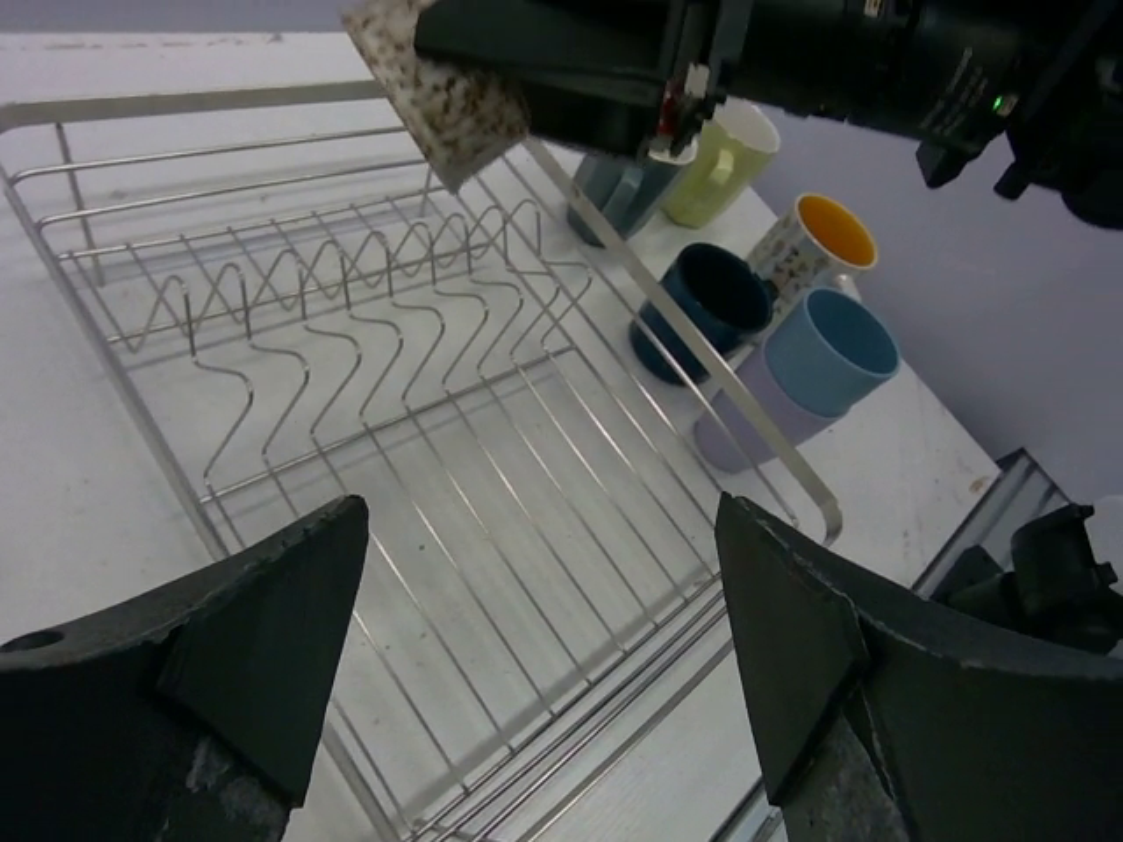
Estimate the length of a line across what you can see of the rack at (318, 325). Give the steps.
True span ≈ 44.3 cm
Edge pixels: (266, 90), (643, 733)
Span in the image = √((643 − 266)² + (733 − 90)²) = 745 px
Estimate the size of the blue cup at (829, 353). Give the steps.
True span ≈ 7.2 cm
Edge pixels: (790, 314), (868, 392)
Span in the image = √((868 − 790)² + (392 − 314)²) = 110 px
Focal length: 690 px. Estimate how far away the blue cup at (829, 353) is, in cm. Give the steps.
Depth = focal length × true span ÷ span in the image = 690 × 7.2 ÷ 110 = 45.2 cm
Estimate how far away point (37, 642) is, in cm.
7.3
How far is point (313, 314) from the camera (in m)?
0.463
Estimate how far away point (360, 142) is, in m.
0.568
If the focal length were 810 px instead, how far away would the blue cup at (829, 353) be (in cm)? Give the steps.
Depth = focal length × true span ÷ span in the image = 810 × 7.2 ÷ 110 = 53.0 cm
